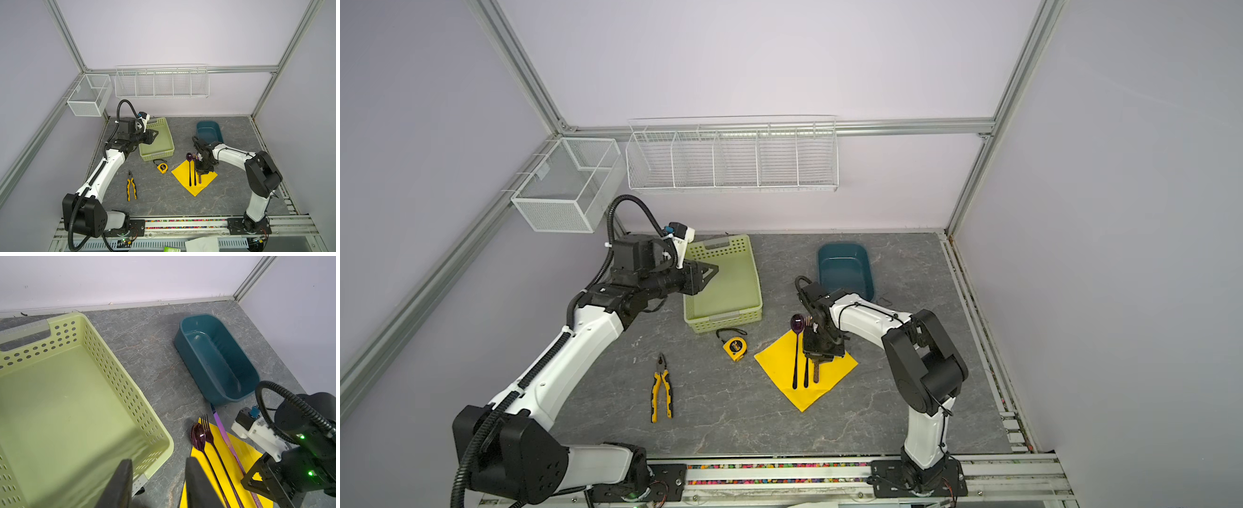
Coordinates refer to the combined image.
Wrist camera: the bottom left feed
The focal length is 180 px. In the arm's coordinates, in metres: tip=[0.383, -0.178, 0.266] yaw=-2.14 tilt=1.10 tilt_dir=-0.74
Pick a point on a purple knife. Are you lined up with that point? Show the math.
Purple knife: at (224, 436)
Going straight down, the gripper lands at: (106, 491)
Offset right in the picture ≈ 0.253 m
Offset up in the picture ≈ 0.101 m
Picture right, in the arm's axes = (cos(yaw), sin(yaw)) = (cos(-2.14), sin(-2.14)) = (-0.539, -0.842)
Picture up, in the arm's axes = (-sin(yaw), cos(yaw)) = (0.842, -0.539)
Move = offset right * picture right + offset up * picture up = 0.253 * (-0.539, -0.842) + 0.101 * (0.842, -0.539) = (-0.051, -0.267) m
New position = tip + move = (0.383, -0.178) + (-0.051, -0.267) = (0.332, -0.445) m
Length of the move = sqrt((-0.051)^2 + (-0.267)^2) = 0.272 m
Lined up (within 0.02 m)? 0.272 >= 0.02, so no
